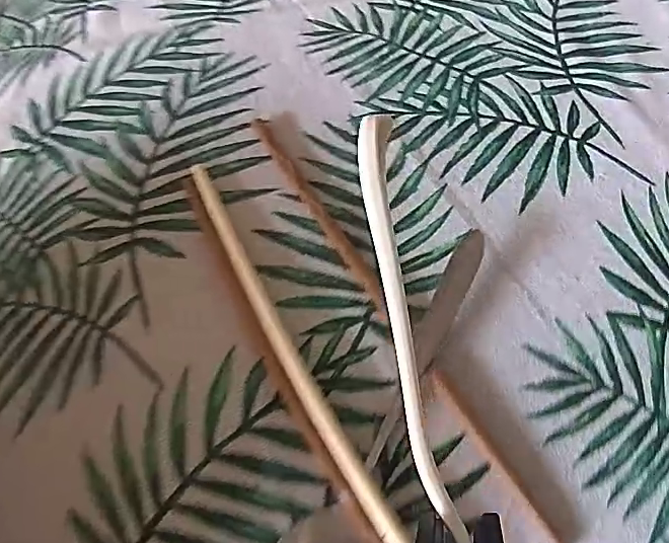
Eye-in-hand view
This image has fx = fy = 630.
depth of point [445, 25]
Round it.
approx. 30 cm
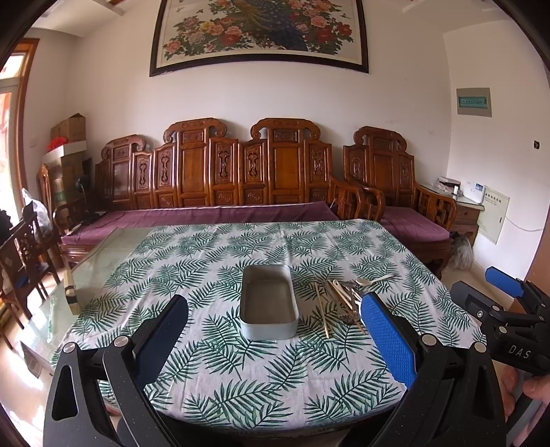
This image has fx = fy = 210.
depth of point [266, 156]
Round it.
approx. 153 cm
